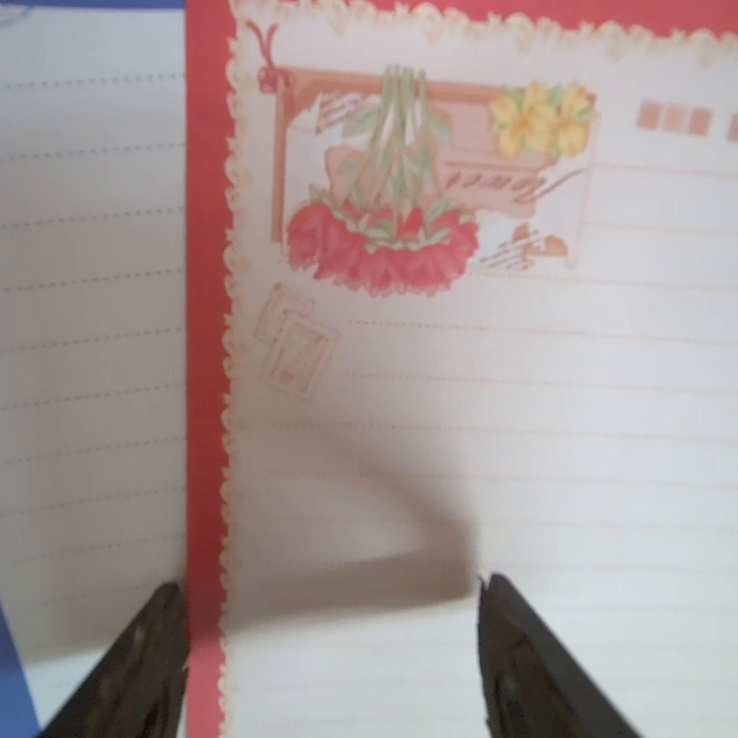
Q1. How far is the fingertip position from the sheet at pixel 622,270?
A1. 7.8 cm

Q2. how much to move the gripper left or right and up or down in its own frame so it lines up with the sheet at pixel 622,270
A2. right: 5.0 cm, up: 5.6 cm

